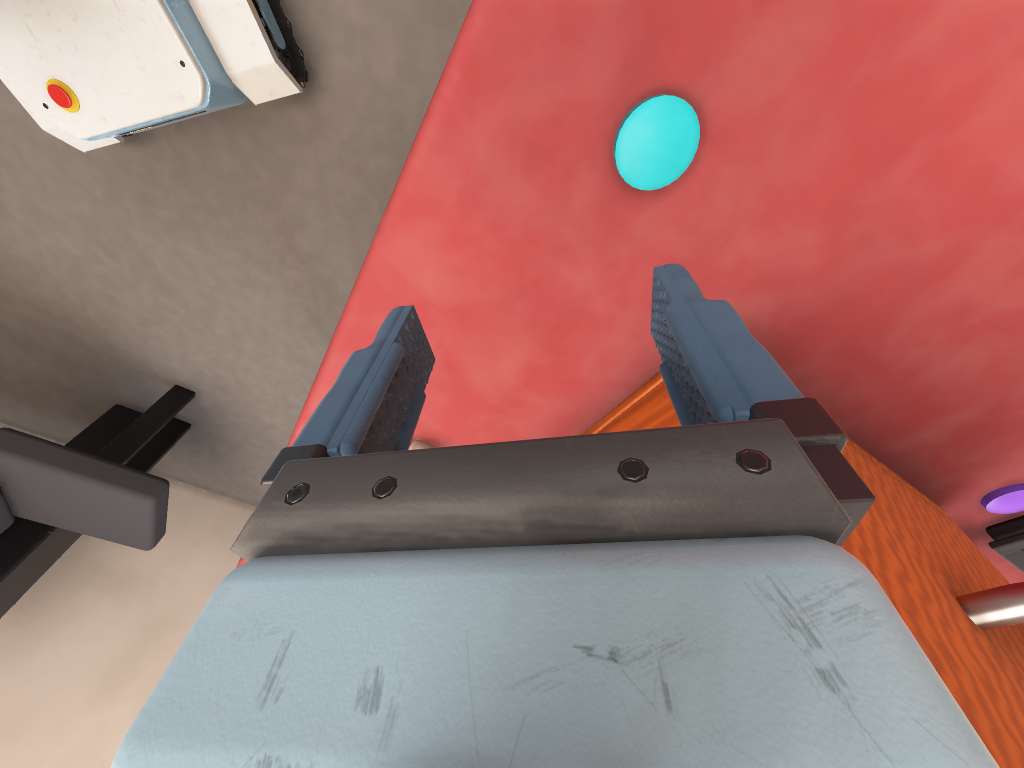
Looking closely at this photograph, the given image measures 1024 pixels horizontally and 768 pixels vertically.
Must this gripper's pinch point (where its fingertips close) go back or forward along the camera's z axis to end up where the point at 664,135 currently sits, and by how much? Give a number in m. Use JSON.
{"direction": "forward", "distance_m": 0.047}

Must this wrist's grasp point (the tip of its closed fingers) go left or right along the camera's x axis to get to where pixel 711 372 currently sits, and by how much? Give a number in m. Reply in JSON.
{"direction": "right", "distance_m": 0.039}

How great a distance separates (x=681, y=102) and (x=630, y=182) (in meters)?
0.04

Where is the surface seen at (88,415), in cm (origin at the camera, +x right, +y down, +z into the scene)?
(-176.1, 13.1, 156.1)

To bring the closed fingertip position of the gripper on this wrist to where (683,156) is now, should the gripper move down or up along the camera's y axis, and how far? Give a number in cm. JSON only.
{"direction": "up", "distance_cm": 9.7}

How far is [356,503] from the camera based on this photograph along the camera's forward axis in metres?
0.07

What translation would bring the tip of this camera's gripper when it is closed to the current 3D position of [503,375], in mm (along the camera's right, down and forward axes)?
(-16, 19, 173)

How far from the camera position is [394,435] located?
0.12 metres

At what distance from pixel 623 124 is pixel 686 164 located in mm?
42

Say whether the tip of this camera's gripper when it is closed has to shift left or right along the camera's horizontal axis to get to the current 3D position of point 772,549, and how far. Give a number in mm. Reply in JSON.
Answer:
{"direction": "right", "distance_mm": 25}

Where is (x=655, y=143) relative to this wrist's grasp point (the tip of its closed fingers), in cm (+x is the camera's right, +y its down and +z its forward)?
(6.8, -10.2, 5.0)

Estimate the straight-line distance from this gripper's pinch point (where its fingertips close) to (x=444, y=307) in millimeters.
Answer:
149

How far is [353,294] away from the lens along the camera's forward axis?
28.5 centimetres

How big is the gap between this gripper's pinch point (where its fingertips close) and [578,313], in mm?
139

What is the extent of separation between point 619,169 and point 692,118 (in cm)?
4.1

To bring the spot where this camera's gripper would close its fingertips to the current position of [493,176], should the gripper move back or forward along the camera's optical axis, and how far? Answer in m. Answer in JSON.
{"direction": "forward", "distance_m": 0.074}

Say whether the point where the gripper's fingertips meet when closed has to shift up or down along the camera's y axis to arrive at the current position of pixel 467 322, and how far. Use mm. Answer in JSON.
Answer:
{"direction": "up", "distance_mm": 21}

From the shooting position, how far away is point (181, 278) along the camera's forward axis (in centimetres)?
112.2

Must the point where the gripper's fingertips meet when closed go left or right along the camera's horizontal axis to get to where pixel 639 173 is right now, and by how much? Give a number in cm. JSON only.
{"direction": "right", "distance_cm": 6.3}

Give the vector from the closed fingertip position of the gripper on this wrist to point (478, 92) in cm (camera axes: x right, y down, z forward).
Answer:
(-2.6, -12.8, 4.8)
